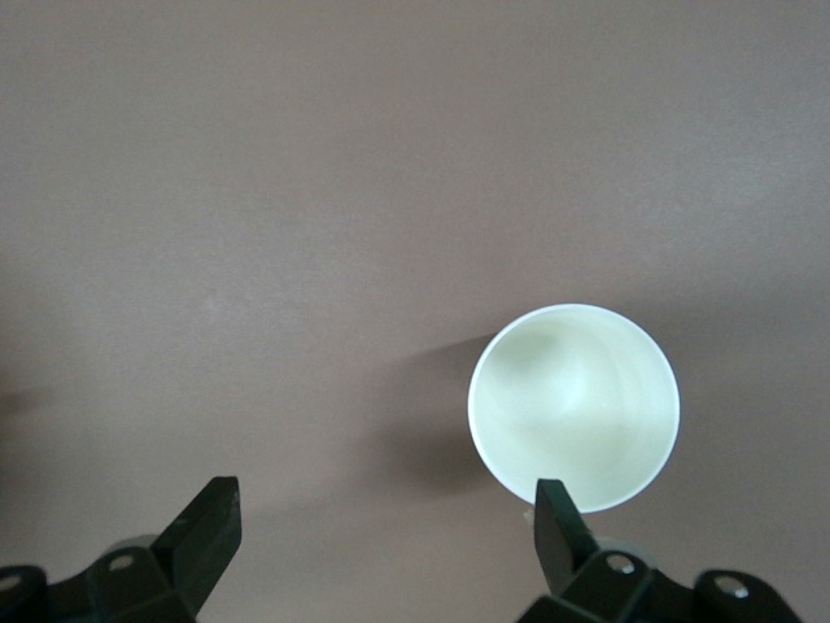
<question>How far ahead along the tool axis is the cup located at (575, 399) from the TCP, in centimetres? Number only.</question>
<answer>9.7</answer>
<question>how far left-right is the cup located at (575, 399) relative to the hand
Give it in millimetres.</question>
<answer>right: 91</answer>
